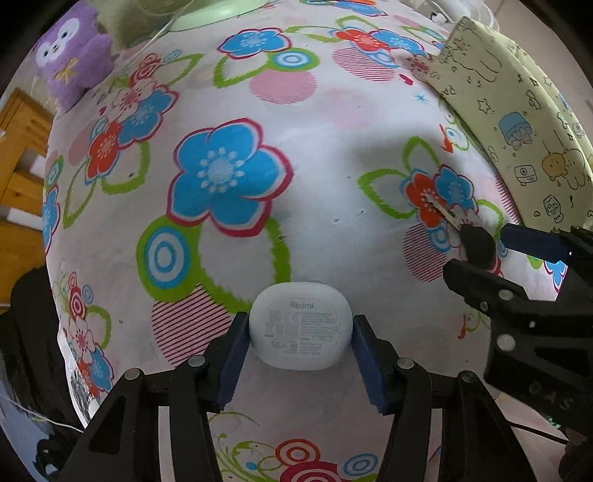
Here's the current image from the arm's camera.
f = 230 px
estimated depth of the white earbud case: 10.4 cm
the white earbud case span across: 5.1 cm
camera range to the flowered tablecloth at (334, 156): 13.8 cm
